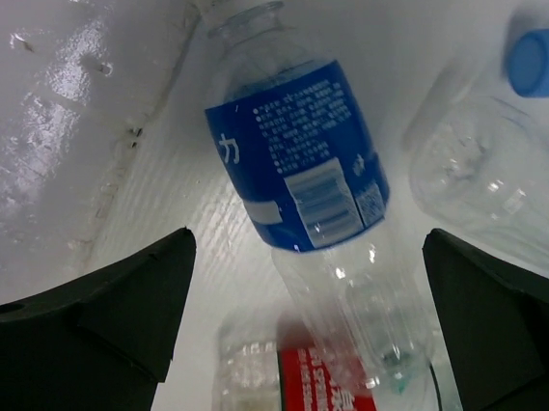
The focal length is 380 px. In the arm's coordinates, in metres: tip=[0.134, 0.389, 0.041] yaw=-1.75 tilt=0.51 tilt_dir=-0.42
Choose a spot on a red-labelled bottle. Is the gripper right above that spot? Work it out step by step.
Red-labelled bottle: pixel (323, 383)
Going straight down, the gripper lands at: (307, 236)
Gap right in the image ≈ 0.010 m
Gap up in the image ≈ -0.106 m
Image right, in the arm's axes = (cos(yaw), sin(yaw)) = (cos(-1.75), sin(-1.75)) = (-0.178, -0.984)
Image up, in the arm's axes = (-sin(yaw), cos(yaw)) = (0.984, -0.178)
Move = gap right × image right + gap up × image up = 0.010 × (-0.178, -0.984) + (-0.106) × (0.984, -0.178) = (-0.106, 0.009) m
Target = tip + move = (0.134, 0.389) + (-0.106, 0.009) = (0.028, 0.398) m
Distance to move = √((-0.106)² + 0.009²) = 0.106 m
Lined up (within 0.02 m)? 0.106 ≥ 0.02, so no
